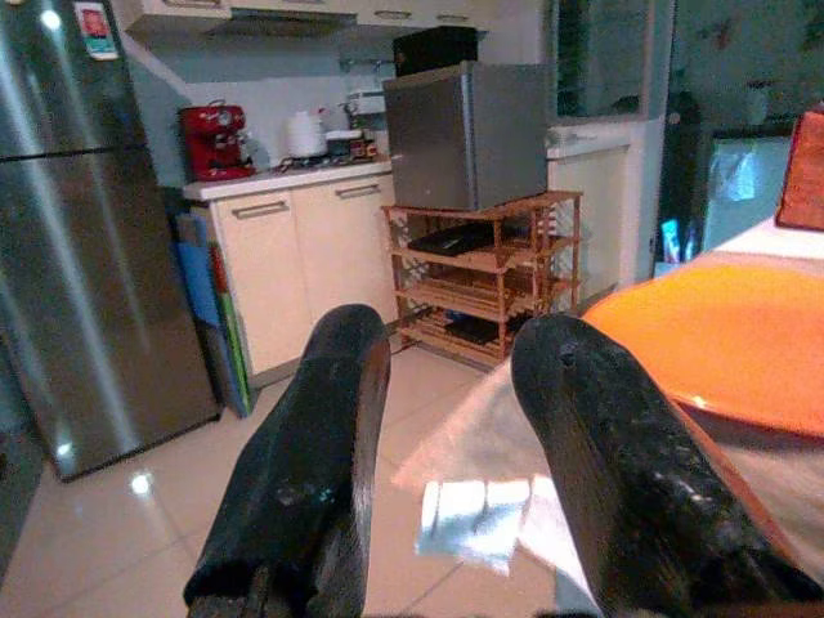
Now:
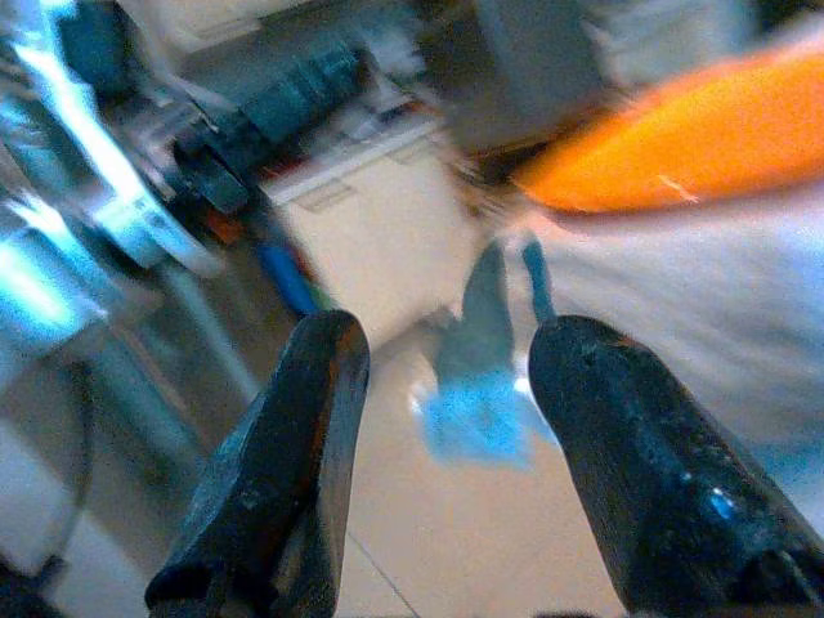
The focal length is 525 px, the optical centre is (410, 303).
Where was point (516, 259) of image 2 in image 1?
hidden
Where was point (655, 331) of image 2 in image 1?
hidden
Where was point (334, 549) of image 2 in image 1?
on the gripper
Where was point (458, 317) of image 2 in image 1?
moved
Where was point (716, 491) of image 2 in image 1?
on the gripper
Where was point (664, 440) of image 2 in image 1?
on the gripper
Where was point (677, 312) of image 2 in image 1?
hidden
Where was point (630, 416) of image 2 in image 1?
on the gripper
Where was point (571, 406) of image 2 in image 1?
on the gripper
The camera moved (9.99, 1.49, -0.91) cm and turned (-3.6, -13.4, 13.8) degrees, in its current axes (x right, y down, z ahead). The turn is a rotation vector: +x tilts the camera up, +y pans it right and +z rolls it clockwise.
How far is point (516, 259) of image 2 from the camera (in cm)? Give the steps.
Match in image 1: hidden, so can't triangulate
Depth by eye: about 31.6 cm
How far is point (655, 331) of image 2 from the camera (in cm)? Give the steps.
Match in image 1: hidden, so can't triangulate
Depth by eye: about 24.3 cm
